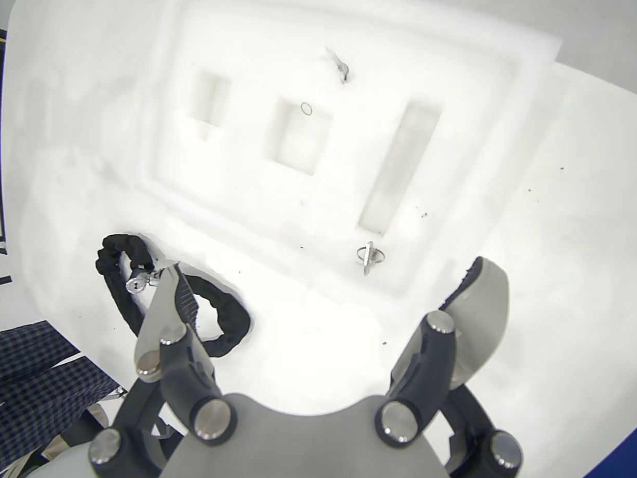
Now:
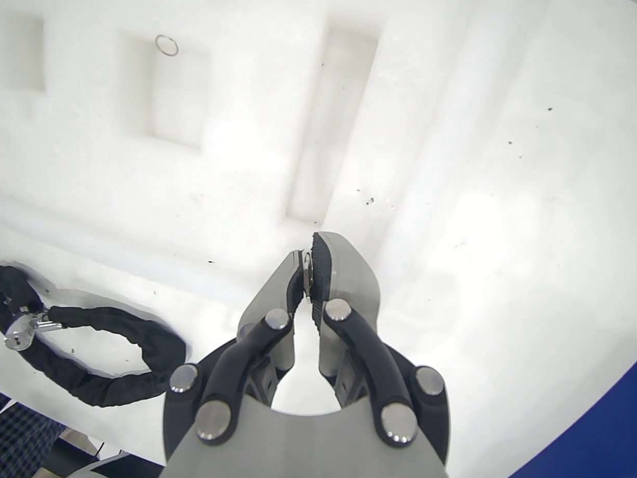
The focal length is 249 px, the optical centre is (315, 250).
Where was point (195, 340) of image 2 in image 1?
[259, 315]
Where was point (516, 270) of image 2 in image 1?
[536, 295]
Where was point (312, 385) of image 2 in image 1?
[345, 377]
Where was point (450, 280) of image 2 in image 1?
hidden
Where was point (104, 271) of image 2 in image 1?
[207, 249]
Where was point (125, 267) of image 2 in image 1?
[224, 249]
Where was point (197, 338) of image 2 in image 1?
[260, 314]
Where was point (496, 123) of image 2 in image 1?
[519, 175]
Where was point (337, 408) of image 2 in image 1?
hidden
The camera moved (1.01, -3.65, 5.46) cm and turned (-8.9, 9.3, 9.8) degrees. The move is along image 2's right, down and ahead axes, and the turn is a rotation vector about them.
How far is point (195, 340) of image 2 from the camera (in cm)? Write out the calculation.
Match in image 1: (259, 315)
Lens distortion: small
Without the rotation = (259, 315) rotated by (8.9, -9.3, -9.8) degrees = (226, 289)
Disparity in y = 289 - 340 = -51 px
Pixels from centre = 289 - 250 = 39 px
Depth = (focal length * move down - pixels from centre * move ahead) / disparity = (249 * (-3.65) - 39 * 5.46) / (-51) = (-908.85 - 212.94) / (-51) = -1121.79 / (-51) = 22.0 cm
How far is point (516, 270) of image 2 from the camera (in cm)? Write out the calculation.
Match in image 1: (536, 295)
Lens distortion: too large to triangulate
Depth ≈ 16.0 cm
